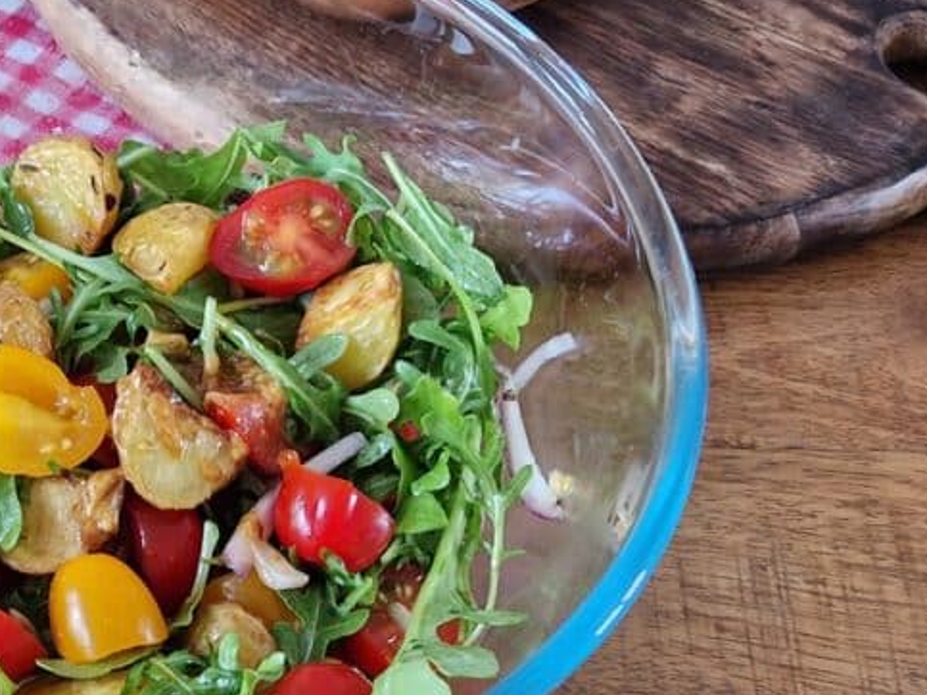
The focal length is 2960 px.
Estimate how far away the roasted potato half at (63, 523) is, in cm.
54.6
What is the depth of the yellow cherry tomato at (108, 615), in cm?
53.0
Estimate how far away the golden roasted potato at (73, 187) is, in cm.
59.0
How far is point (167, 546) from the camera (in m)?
0.550
